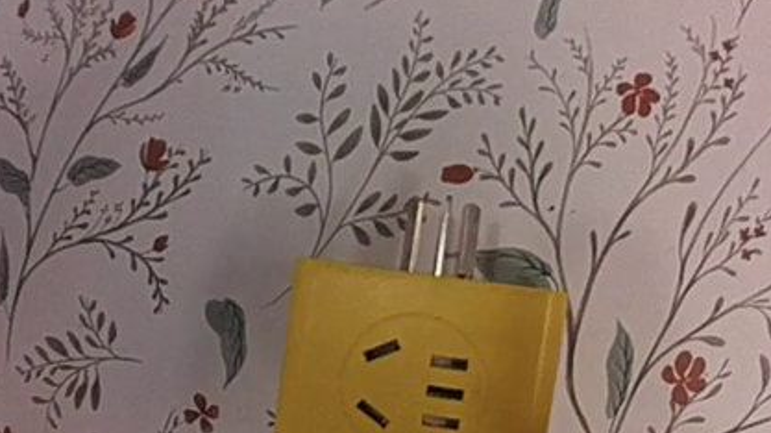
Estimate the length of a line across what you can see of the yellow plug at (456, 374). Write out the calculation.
Physical size ≈ 5.6 cm
Opposite edges: (287, 346), (552, 390)
Size in the image = sqrt((552 - 287)^2 + (390 - 346)^2) = 269 px
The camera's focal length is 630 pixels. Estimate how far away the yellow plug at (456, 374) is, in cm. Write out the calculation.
Distance = focal length * physical size / size in the image = 630 * 5.6 / 269 = 13.1 cm
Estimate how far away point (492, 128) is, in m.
0.190
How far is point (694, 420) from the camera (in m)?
0.173
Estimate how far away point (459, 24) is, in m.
0.195
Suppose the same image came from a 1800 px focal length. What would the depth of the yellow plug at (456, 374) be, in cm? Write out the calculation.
Distance = focal length * physical size / size in the image = 1800 * 5.6 / 269 = 37.5 cm
